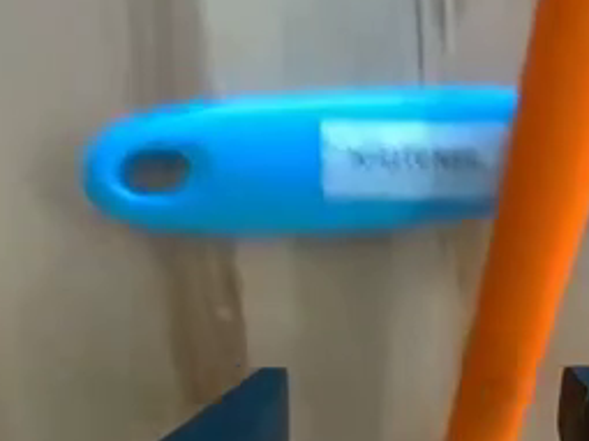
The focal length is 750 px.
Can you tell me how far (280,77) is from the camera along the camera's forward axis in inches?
5.30

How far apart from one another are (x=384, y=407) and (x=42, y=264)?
0.217ft

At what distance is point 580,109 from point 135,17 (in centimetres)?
7.8

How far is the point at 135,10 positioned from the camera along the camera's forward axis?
0.449ft

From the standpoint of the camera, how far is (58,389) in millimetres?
138

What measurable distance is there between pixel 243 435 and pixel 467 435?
0.050 meters

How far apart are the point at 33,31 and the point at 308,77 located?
0.049m

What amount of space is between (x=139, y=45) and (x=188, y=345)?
0.054 meters

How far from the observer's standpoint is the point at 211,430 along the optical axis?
82 millimetres

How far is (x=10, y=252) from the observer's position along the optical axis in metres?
0.139

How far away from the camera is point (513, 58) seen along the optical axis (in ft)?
0.430

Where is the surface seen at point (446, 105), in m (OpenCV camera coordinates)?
(0.025, -0.018, 0.120)

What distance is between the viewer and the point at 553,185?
0.352 ft

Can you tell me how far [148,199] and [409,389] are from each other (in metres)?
0.056

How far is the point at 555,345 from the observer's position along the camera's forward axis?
0.130 m

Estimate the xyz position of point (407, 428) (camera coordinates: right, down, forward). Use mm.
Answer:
(21, 37, 132)

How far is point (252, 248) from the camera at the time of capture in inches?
5.30

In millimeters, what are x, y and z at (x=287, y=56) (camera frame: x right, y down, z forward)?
(-1, -29, 135)
